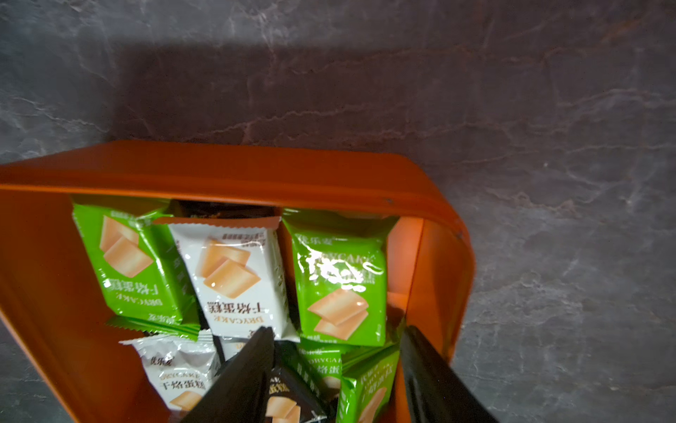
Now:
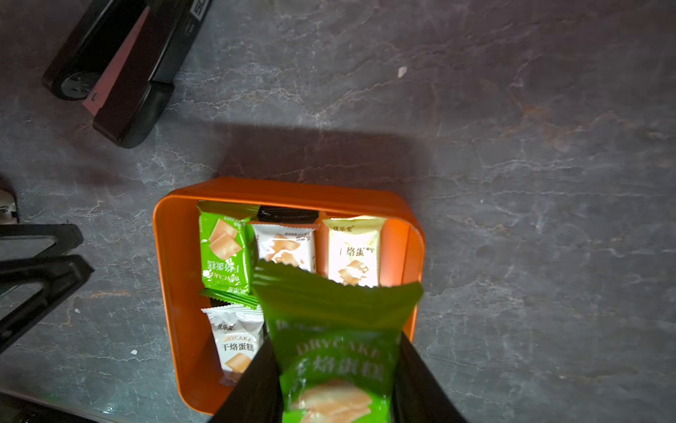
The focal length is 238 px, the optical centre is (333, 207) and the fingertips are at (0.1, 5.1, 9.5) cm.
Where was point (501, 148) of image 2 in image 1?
[597, 68]
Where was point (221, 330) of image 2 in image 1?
[156, 365]
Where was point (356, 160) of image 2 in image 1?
[338, 102]
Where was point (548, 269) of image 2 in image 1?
[630, 263]
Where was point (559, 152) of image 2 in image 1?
out of view
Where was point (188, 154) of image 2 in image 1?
[52, 103]
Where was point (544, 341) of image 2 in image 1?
[600, 351]
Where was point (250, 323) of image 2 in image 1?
[196, 354]
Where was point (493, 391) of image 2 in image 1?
[521, 404]
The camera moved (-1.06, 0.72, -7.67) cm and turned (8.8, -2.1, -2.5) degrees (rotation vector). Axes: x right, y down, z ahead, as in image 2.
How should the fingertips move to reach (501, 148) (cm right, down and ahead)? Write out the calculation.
In image 1: (597, 68)
Lens distortion: small
Corrected for the turn = (597, 68) rotated by (-8.8, 2.1, 2.5) degrees = (602, 120)
Disparity in x = 602 − 501 = 101 px
Pixels from centre = 602 − 333 = 269 px
Depth = (focal length × move right − pixels from centre × move ahead) ÷ disparity = (238 × (-1.06) − 269 × (-7.67)) ÷ 101 = (-252.28 − (-2063.23)) ÷ 101 = 1810.95 ÷ 101 = 17.9 cm
Right of the camera ≈ 12.7 cm
Down from the camera ≈ -4.1 cm
Offset = (right, down, depth) − fingertips = (12.7, -4.1, 17.9) − (0.1, 5.1, 9.5) = (12.6, -9.2, 8.4) cm
Is that point where the fingertips would close? no
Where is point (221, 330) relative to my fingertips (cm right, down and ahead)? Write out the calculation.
In image 1: (156, 365)
Lens distortion: small
Corrected for the turn = (156, 365) rotated by (-8.8, 2.1, 2.5) degrees = (141, 409)
Disparity in x = 141 − 221 = -80 px
Pixels from centre = 141 − 333 = -192 px
Depth = (focal length × move right − pixels from centre × move ahead) ÷ disparity = (238 × (-1.06) − (-192) × (-7.67)) ÷ (-80) = (-252.28 − 1472.64) ÷ (-80) = -1724.92 ÷ (-80) = 21.6 cm
Right of the camera ≈ -10.2 cm
Down from the camera ≈ 10.4 cm
Offset = (right, down, depth) − fingertips = (-10.2, 10.4, 21.6) − (0.1, 5.1, 9.5) = (-10.3, 5.3, 12.1) cm
Is that point where the fingertips would close? no
